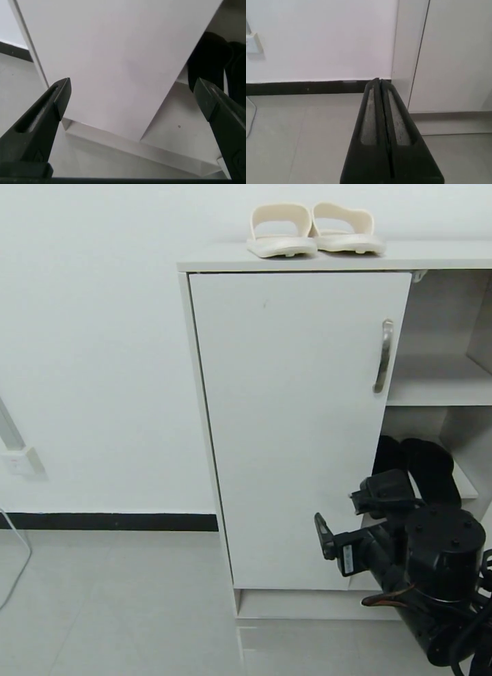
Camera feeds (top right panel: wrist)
The floor near (293, 145) is at a depth of 72.9cm.
The depth of pixel (304, 83) is 88.5cm.
Looking at pixel (415, 99) and pixel (414, 63), what sits nearer the lens is pixel (414, 63).
The range from the camera to pixel (466, 91) is 63.2cm.
